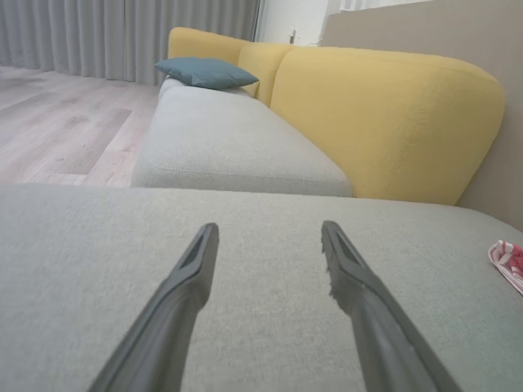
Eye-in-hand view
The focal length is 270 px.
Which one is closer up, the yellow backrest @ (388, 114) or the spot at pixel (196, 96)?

Closer: the yellow backrest @ (388, 114)

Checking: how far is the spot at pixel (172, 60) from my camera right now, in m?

It's 1.707 m away.

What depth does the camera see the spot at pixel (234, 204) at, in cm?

Approximately 41.0 cm.

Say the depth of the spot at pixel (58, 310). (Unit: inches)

The spot at pixel (58, 310) sits about 8.2 in away.

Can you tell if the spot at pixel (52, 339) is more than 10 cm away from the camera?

yes

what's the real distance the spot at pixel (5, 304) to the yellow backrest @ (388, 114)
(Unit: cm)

I get 77.3 cm.

